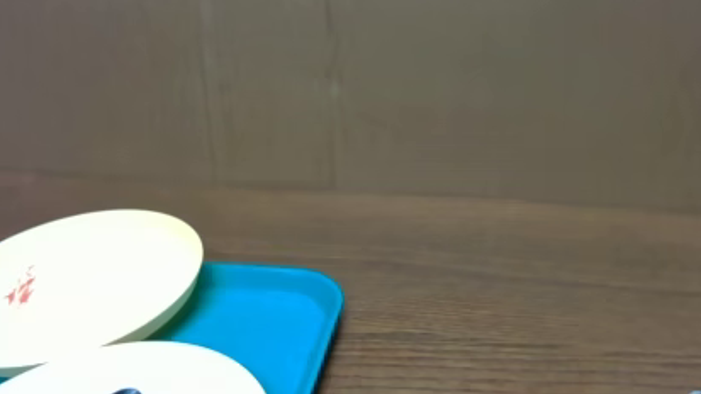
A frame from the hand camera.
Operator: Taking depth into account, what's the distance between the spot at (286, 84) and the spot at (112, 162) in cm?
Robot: 25.4
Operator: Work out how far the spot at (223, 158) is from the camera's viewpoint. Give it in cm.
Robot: 67.8
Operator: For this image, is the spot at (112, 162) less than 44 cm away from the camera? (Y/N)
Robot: N
